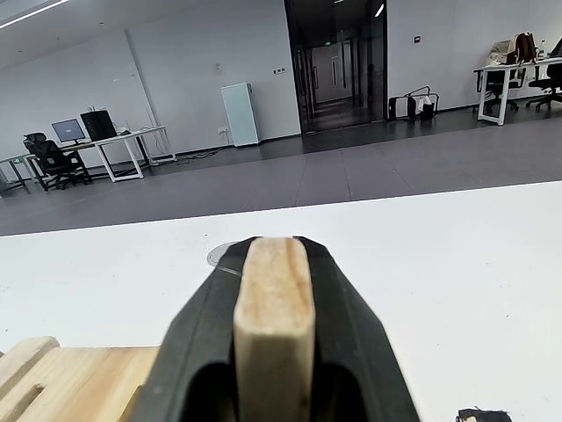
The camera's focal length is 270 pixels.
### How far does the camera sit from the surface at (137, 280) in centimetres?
32

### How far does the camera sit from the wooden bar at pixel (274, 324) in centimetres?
6

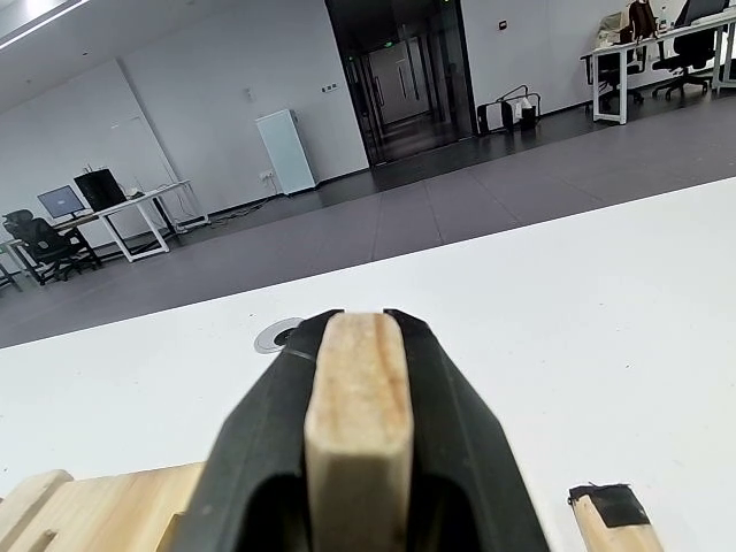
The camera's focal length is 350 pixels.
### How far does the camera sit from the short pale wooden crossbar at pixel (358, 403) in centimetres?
7

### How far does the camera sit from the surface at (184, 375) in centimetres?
33

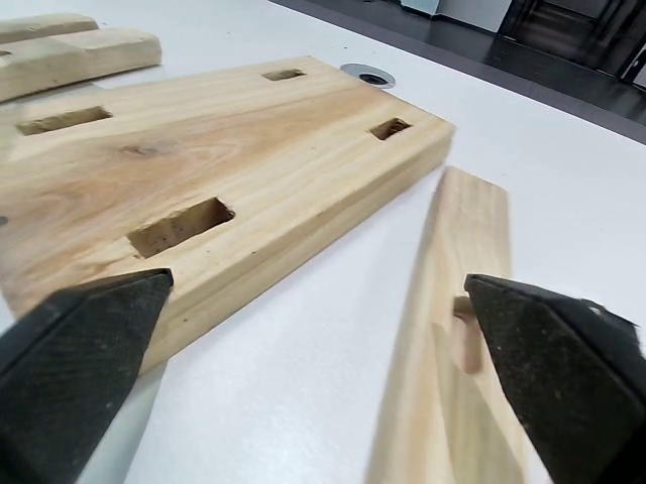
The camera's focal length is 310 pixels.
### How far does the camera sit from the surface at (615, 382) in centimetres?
5

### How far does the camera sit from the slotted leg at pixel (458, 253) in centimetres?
14

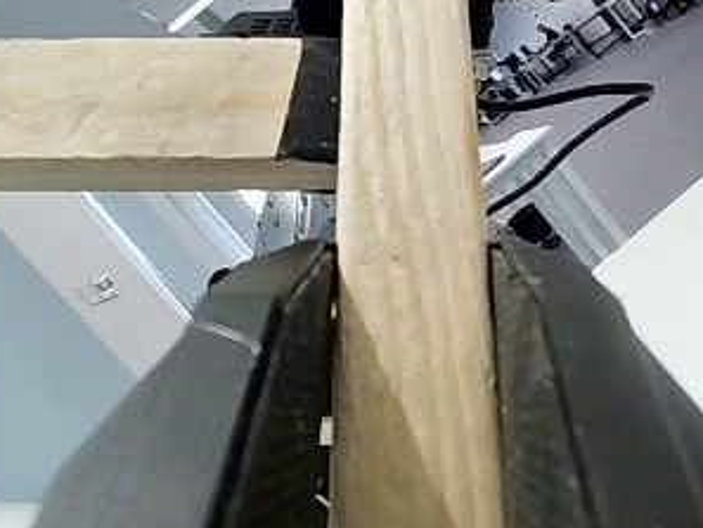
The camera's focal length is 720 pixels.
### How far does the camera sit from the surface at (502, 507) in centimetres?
8

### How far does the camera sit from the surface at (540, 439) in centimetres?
7

